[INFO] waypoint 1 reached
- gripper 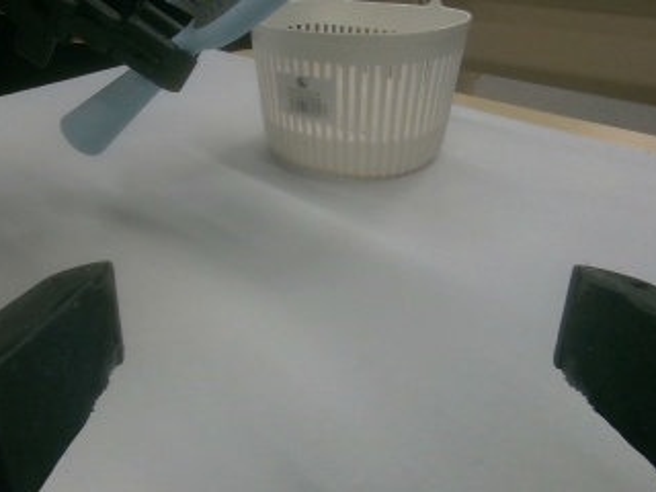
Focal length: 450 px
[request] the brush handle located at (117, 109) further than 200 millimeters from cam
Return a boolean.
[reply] true
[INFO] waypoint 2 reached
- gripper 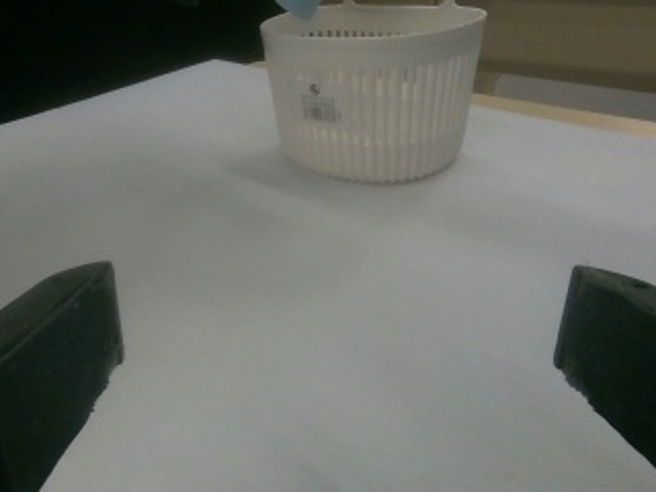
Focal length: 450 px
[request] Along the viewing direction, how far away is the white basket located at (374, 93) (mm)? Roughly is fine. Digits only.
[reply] 297
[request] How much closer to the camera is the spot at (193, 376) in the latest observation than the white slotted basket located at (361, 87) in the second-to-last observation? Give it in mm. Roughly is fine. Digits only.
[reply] 104
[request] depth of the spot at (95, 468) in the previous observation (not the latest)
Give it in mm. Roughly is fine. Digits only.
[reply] 159
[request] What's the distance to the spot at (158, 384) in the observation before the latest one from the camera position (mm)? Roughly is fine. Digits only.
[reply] 189
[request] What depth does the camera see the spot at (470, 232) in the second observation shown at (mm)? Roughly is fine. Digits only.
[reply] 278
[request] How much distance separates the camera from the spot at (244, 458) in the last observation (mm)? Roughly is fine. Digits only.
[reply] 166
